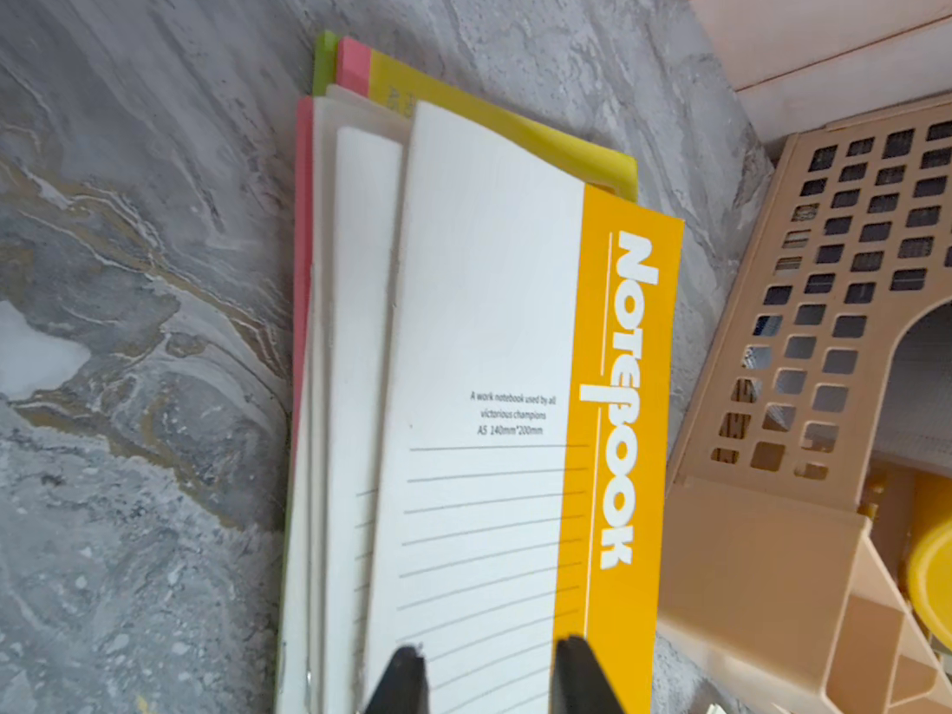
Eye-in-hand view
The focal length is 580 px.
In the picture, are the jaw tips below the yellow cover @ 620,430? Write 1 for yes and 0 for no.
1
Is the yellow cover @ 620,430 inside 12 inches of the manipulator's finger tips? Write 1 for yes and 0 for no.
1
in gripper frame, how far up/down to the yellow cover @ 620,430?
1.6 inches down
